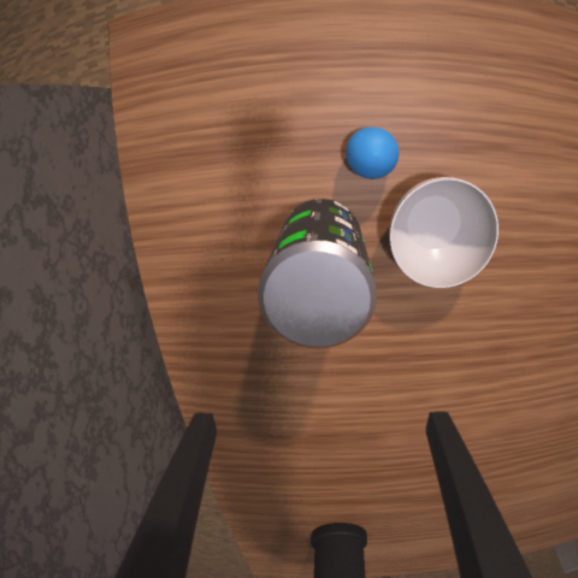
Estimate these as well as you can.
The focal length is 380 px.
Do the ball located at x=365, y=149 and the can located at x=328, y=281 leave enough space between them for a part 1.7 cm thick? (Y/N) Y.
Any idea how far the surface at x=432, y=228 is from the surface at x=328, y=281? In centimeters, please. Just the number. 14.7
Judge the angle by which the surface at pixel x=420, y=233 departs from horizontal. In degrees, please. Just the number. 0
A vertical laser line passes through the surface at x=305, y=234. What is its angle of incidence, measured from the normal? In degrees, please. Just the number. 90
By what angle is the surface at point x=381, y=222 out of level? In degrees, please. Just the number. 0
